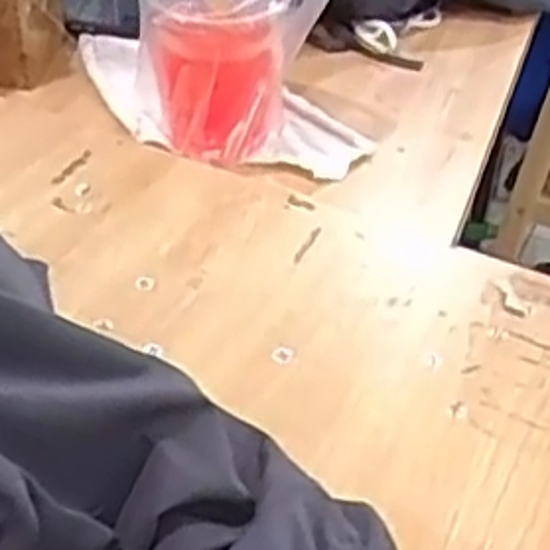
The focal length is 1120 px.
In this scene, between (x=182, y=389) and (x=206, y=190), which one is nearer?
(x=182, y=389)

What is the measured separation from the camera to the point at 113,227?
2.517ft

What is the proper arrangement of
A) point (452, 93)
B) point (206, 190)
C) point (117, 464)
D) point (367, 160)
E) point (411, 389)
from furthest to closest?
1. point (452, 93)
2. point (367, 160)
3. point (206, 190)
4. point (411, 389)
5. point (117, 464)

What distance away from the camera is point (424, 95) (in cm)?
99.4

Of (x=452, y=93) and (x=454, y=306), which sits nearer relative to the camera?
(x=454, y=306)

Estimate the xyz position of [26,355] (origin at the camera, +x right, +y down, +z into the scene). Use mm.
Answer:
(-103, 34, 462)

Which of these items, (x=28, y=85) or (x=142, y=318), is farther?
(x=28, y=85)

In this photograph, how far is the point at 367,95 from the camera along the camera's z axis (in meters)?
0.969

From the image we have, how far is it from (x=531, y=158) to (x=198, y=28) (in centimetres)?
96.9

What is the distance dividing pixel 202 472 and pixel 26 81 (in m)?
0.548

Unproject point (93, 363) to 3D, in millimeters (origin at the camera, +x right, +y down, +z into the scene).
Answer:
(-80, 39, 494)

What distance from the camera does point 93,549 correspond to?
470 millimetres

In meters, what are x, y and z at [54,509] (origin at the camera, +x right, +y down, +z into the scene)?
(-0.089, 0.094, 0.454)

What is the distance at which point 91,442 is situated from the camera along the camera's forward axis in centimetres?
48.8

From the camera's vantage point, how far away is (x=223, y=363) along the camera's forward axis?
663mm

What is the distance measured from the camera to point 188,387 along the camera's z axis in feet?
1.729

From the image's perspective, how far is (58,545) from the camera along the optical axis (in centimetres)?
45.6

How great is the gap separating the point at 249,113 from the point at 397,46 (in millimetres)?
233

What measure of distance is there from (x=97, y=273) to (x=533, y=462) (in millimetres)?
293

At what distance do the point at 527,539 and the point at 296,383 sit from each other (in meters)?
0.151

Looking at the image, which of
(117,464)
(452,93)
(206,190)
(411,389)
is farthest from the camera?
(452,93)

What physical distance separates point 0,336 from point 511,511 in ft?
0.963

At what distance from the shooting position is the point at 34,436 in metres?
0.462
